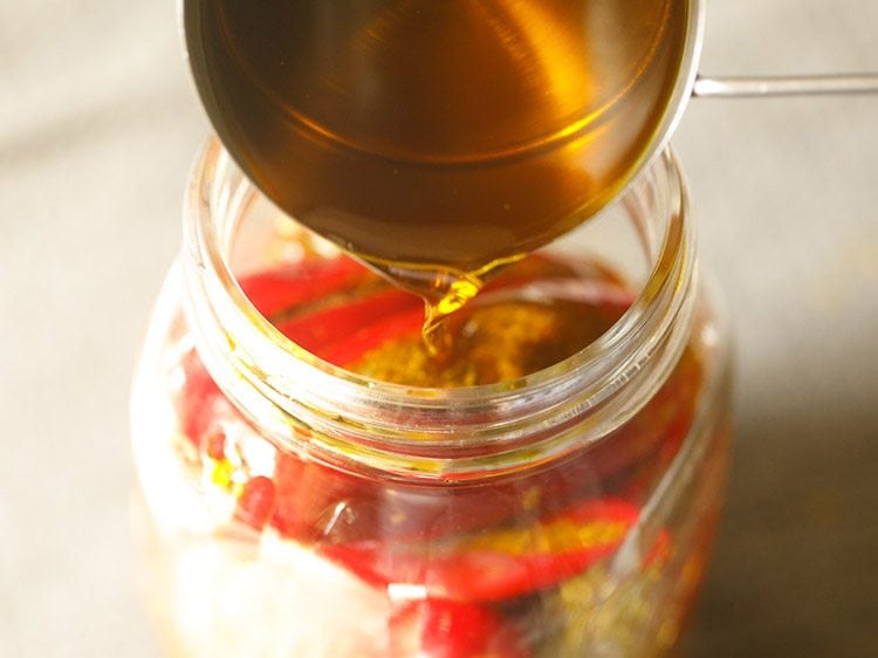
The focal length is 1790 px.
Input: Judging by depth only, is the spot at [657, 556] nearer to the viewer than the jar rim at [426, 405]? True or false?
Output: False
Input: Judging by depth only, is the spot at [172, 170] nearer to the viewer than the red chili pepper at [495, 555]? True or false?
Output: False
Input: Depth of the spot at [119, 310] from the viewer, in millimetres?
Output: 432 mm
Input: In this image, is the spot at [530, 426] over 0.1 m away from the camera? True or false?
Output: True
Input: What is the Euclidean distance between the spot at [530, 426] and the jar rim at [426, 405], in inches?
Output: 0.7 in
